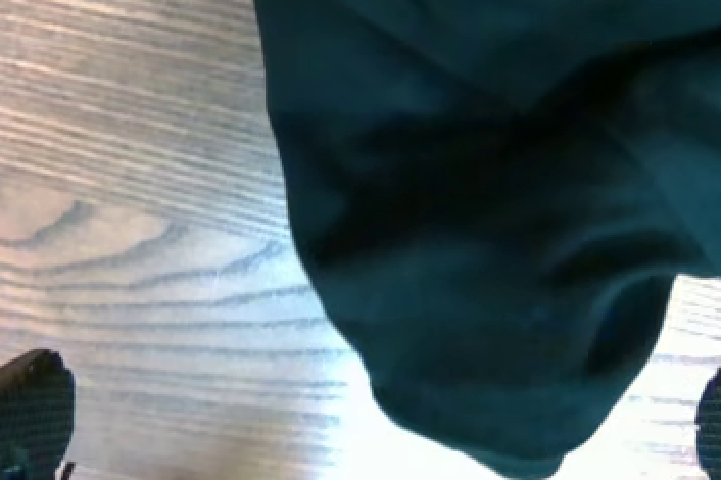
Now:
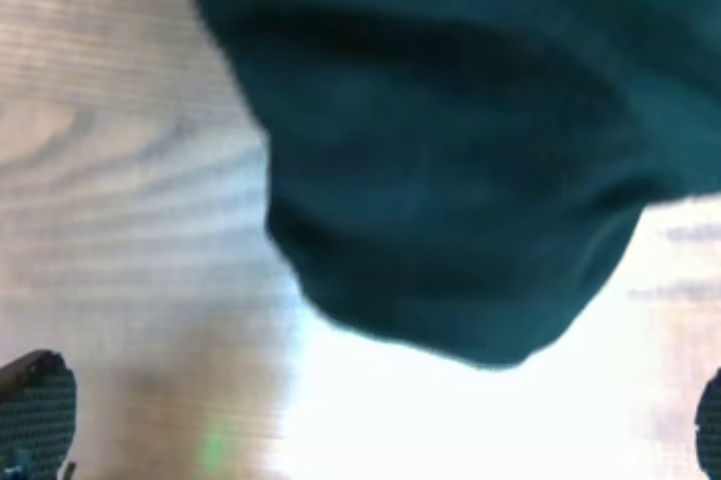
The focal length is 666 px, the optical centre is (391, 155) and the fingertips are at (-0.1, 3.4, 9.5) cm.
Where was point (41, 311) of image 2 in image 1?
[98, 400]
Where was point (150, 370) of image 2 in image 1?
[193, 469]
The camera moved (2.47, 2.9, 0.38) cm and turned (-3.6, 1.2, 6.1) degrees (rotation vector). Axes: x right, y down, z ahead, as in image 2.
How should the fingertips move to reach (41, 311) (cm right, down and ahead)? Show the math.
In image 1: (98, 400)
Lens distortion: small
With the camera's turn undone = (98, 400) rotated by (3.6, -1.2, -6.1) degrees = (113, 385)
Disparity in y = 385 − 311 = 74 px
Pixels from centre = 385 − 155 = 230 px
Depth = (focal length × move down − pixels from centre × move ahead) / disparity = (666 × 2.9 − 230 × 0.38) / 74 = (1931.4 − 87.4) / 74 = 1844 / 74 = 24.9 cm
Right of the camera = (x − centre x) × depth / focal length = (41 − 391) × 24.9 / 666 = -13.1 cm
Down from the camera = (y − centre y) × depth / focal length = (311 − 155) × 24.9 / 666 = 5.8 cm
Offset = (right, down, depth) − fingertips = (-13.1, 5.8, 24.9) − (-0.1, 3.4, 9.5) = (-13.0, 2.4, 15.4) cm
Would closing now pinch that exact spot? no
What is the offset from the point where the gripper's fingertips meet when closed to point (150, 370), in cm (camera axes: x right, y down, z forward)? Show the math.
In image 1: (193, 469)
Lens distortion: small
With the camera's turn undone = (193, 469) rotated by (3.6, -1.2, -6.1) degrees = (215, 440)
Disparity in y = 440 − 370 = 70 px
Pixels from centre = 440 − 155 = 285 px
Depth = (focal length × move down − pixels from centre × move ahead) / disparity = (666 × 2.9 − 285 × 0.38) / 70 = (1931.4 − 108.3) / 70 = 1823.1 / 70 = 26.0 cm
Right of the camera = (x − centre x) × depth / focal length = (150 − 391) × 26.0 / 666 = -9.4 cm
Down from the camera = (y − centre y) × depth / focal length = (370 − 155) × 26.0 / 666 = 8.4 cm
Offset = (right, down, depth) − fingertips = (-9.4, 8.4, 26.0) − (-0.1, 3.4, 9.5) = (-9.3, 5.0, 16.5) cm
Would closing now pinch that exact spot? no
